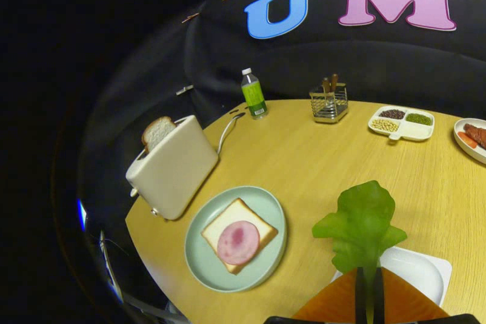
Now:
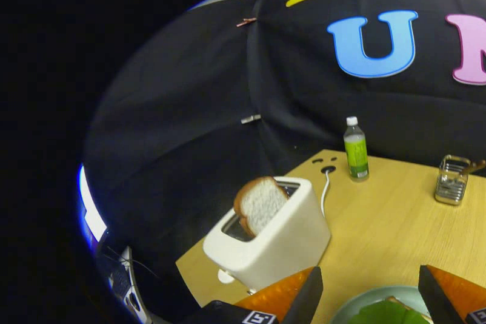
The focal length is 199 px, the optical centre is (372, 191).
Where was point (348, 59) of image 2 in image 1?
[255, 28]
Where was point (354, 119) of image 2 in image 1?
[248, 69]
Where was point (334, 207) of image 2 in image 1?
[231, 142]
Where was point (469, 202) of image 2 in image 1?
[349, 121]
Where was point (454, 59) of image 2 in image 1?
[342, 9]
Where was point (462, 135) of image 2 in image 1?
[352, 68]
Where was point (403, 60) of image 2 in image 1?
[298, 18]
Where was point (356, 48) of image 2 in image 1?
[263, 18]
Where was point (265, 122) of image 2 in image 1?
[196, 90]
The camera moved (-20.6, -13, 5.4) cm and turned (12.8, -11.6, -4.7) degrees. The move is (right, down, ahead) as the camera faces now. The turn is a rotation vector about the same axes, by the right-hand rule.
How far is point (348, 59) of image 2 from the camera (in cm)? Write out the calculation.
In image 1: (255, 28)
Lens distortion: too large to triangulate
Depth by eye: about 55.0 cm
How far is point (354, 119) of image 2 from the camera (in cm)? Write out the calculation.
In image 1: (248, 69)
Lens distortion: too large to triangulate
Depth by eye: about 51.2 cm
